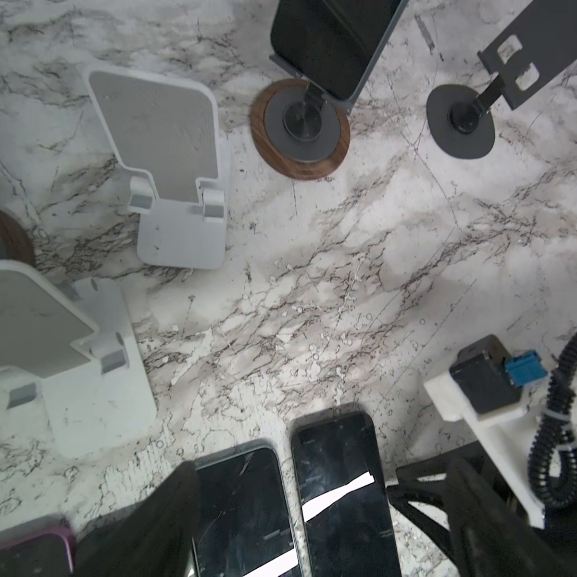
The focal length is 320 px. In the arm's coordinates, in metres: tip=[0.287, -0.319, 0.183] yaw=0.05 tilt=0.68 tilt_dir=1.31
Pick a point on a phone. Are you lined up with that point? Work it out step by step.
Phone: pixel (333, 447)
Where the gripper would land if it went straight down: (265, 401)
Offset right in the picture ≈ 0.055 m
Offset up in the picture ≈ -0.035 m
Picture right, in the arm's axes = (cos(yaw), sin(yaw)) = (cos(0.05), sin(0.05)) = (0.999, 0.050)
Picture up, in the arm's axes = (-sin(yaw), cos(yaw)) = (-0.050, 0.999)
Move = offset right × picture right + offset up × picture up = 0.055 × (0.999, 0.050) + (-0.035) × (-0.050, 0.999) = (0.057, -0.032) m
Goal = tip + move = (0.287, -0.319) + (0.057, -0.032) = (0.344, -0.351) m
Length of the move = √(0.057² + (-0.032)²) = 0.065 m
Lined up (within 0.02 m)? 0.065 ≥ 0.02, so no
